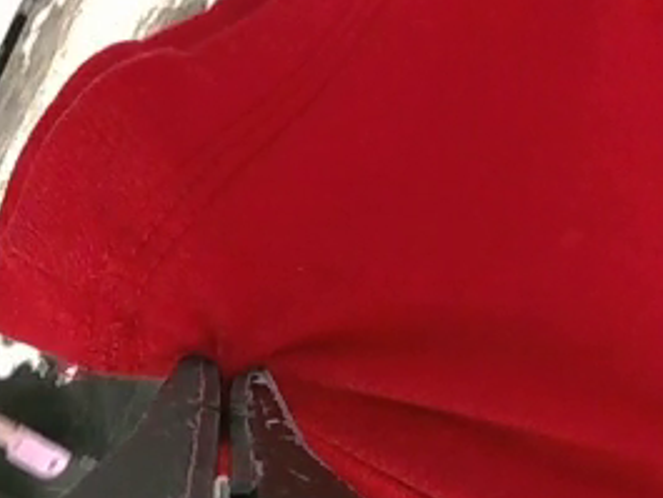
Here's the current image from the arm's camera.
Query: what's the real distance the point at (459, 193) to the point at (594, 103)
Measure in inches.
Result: 1.6
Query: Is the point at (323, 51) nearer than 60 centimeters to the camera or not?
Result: Yes
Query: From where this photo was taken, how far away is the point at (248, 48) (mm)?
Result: 244
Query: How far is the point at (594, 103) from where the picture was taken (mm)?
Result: 260
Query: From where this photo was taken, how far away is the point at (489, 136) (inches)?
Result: 10.2
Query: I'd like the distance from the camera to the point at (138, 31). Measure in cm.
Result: 28.6
